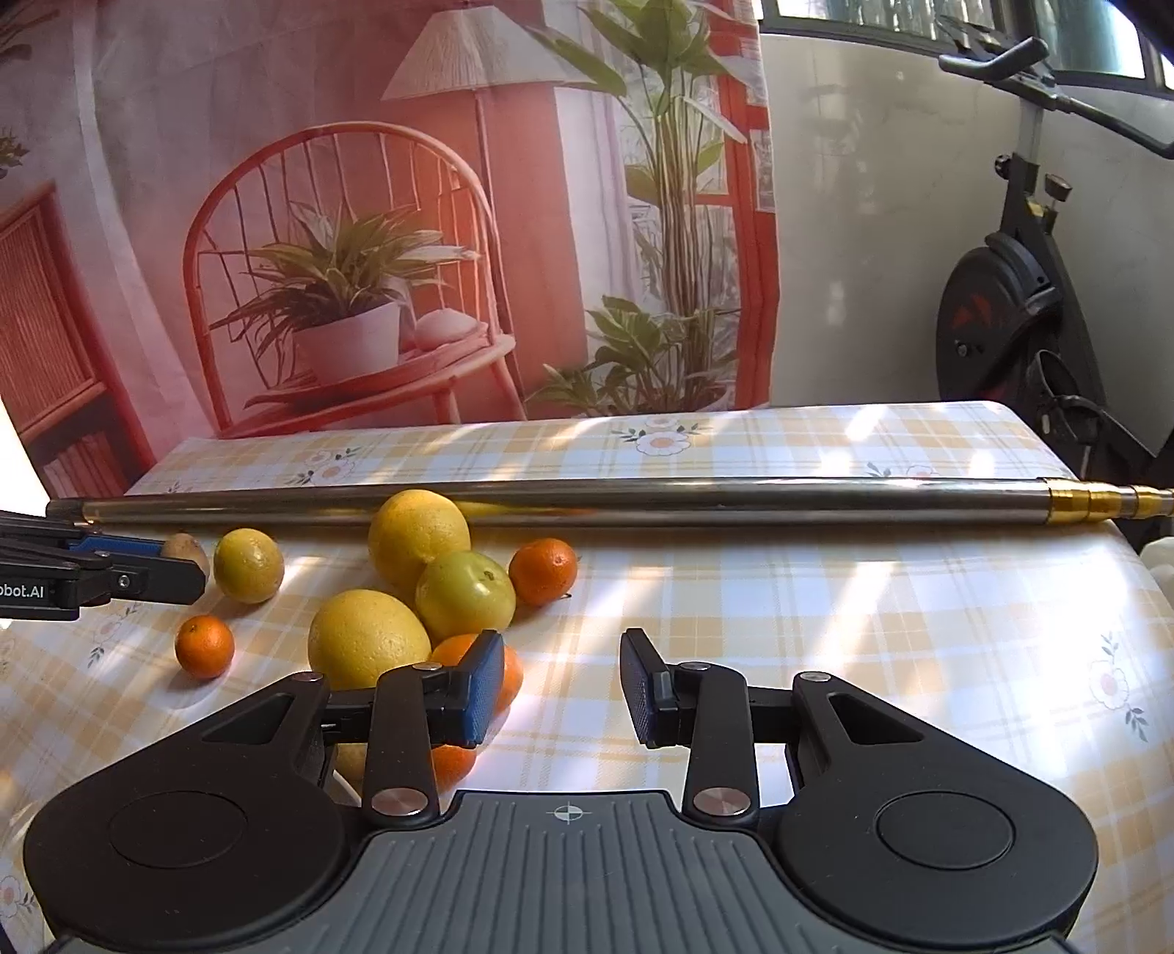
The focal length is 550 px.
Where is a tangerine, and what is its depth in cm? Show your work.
Position in the image: (544, 571)
Edge pixels: (532, 541), (556, 599)
Span in the image = √((556 − 532)² + (599 − 541)²) = 63 px
True span ≈ 3.1 cm
Depth = focal length × true span / span in the image = 550 × 3.1 / 63 = 27.1 cm
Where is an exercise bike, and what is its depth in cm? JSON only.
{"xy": [1012, 332], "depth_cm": 70.0}
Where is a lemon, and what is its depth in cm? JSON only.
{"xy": [365, 634], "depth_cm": 21.2}
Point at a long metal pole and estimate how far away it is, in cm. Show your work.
Position in the image: (637, 501)
Edge pixels: (609, 479), (610, 526)
Span in the image = √((610 − 609)² + (526 − 479)²) = 47 px
True span ≈ 2.6 cm
Depth = focal length × true span / span in the image = 550 × 2.6 / 47 = 30.4 cm
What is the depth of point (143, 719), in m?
0.236
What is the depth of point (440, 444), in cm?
44.5
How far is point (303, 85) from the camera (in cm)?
43.9
